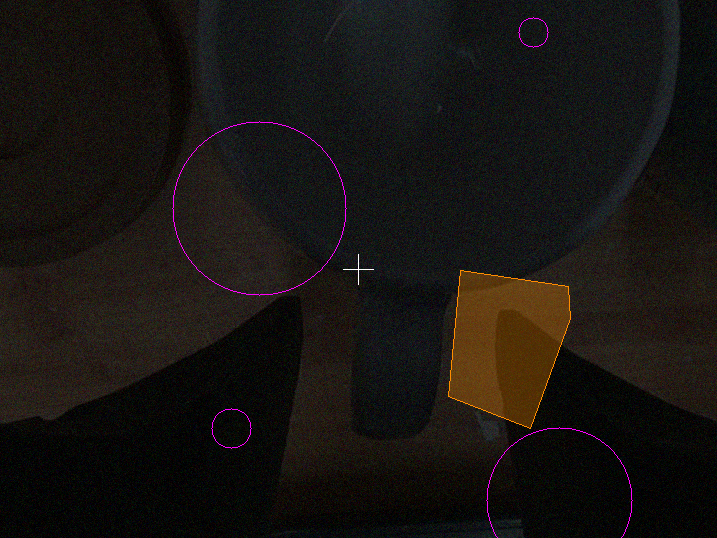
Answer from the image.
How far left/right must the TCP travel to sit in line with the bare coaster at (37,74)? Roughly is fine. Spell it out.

one hundred eleven millimetres left

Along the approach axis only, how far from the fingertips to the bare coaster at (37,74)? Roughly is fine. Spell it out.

sixty-three millimetres

